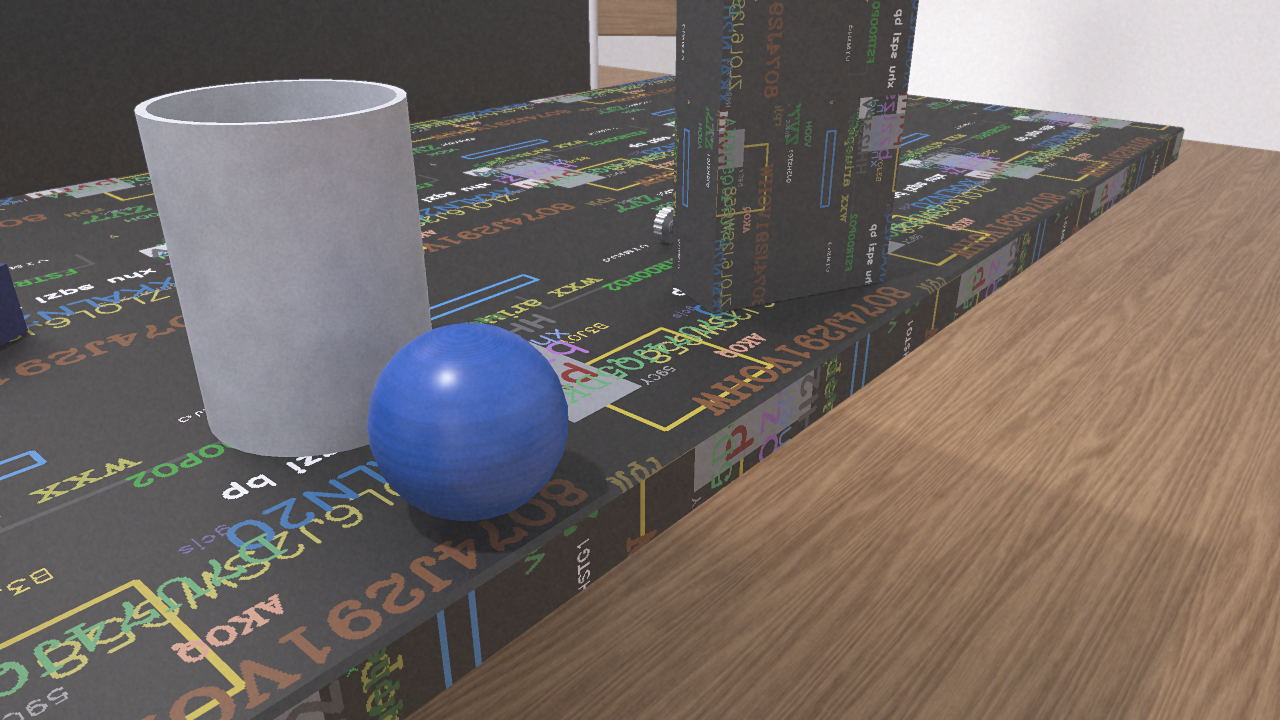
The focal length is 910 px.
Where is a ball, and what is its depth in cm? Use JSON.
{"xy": [467, 421], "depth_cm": 23.5}
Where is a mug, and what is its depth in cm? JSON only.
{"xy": [290, 251], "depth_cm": 26.9}
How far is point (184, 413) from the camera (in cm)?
32.5
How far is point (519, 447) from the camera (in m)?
0.241
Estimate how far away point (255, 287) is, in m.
0.273
